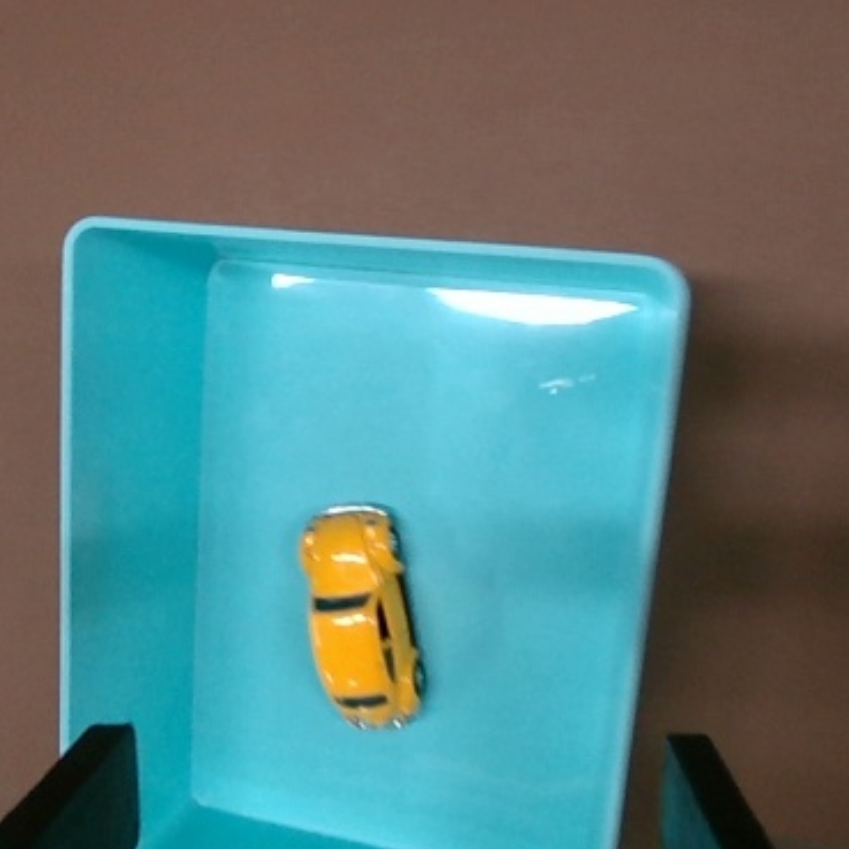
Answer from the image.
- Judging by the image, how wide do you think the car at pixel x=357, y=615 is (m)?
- around 0.048 m
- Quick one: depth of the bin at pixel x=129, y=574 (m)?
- around 0.420 m
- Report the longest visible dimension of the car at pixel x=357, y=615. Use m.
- around 0.109 m
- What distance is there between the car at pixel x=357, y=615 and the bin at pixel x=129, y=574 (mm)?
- around 109 mm
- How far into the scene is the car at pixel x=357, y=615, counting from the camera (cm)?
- around 42.1 cm
